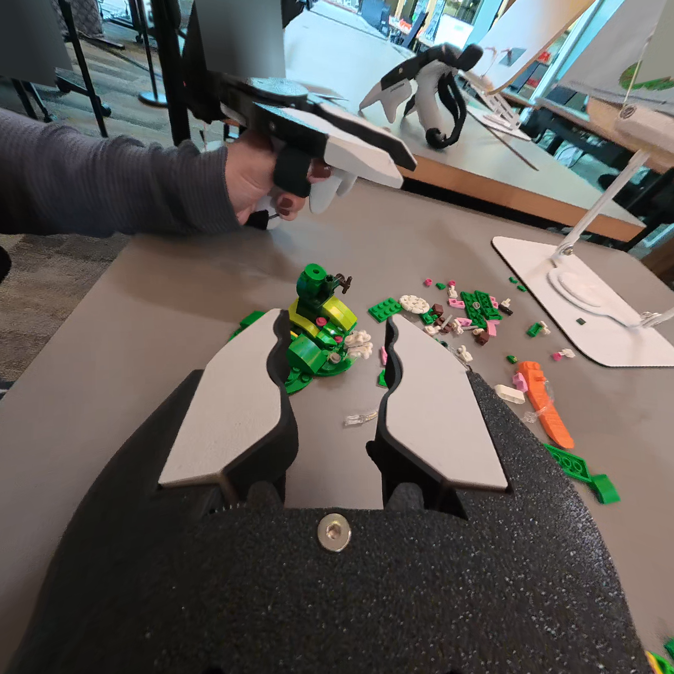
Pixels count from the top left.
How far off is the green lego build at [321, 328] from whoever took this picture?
It's roughly 8.2 inches from the lens.
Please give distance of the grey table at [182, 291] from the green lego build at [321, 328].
Looks like 4.2 inches.
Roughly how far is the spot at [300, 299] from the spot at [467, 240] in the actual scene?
It comes to 12.0 inches.
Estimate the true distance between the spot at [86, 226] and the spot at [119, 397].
6.9 inches or so.
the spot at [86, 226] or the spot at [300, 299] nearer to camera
The spot at [300, 299] is nearer.
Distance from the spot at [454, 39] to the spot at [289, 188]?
Around 267.9 inches.
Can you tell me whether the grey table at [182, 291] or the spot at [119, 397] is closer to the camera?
The spot at [119, 397] is in front.
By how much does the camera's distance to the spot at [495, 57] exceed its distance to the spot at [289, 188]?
Depth difference is 20.6 inches.
